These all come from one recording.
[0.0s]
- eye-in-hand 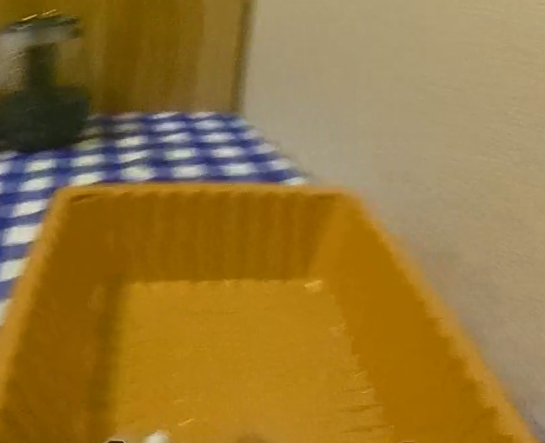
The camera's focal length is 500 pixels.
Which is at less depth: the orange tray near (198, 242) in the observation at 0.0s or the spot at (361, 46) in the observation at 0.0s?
The orange tray near (198, 242) in the observation at 0.0s
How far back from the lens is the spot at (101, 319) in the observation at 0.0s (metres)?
0.302 m
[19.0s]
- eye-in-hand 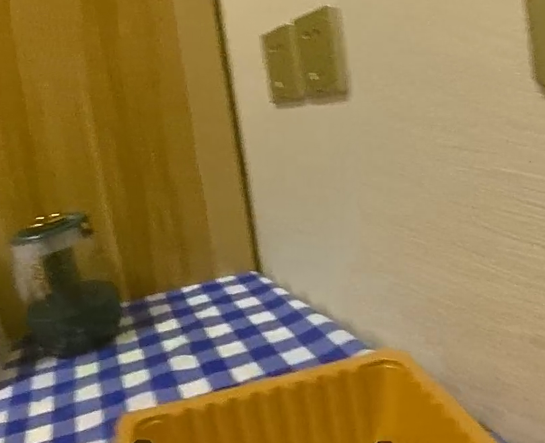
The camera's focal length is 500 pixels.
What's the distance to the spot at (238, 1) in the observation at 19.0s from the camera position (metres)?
0.642 m
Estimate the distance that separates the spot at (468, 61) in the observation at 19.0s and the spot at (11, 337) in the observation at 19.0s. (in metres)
0.665 m
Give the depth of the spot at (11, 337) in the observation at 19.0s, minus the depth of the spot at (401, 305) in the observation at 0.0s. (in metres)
0.380 m
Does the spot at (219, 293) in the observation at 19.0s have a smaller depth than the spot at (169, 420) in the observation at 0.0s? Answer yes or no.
No
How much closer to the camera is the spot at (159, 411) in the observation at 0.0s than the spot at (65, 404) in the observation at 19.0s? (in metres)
0.225 m
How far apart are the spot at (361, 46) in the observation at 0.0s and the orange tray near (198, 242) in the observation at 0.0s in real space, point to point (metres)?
0.242 m
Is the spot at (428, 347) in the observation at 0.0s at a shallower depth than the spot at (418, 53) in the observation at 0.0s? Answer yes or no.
Yes
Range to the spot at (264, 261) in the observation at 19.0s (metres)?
0.765 m
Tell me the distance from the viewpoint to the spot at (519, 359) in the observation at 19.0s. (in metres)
0.308 m
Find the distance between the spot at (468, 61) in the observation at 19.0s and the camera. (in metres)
0.307 m
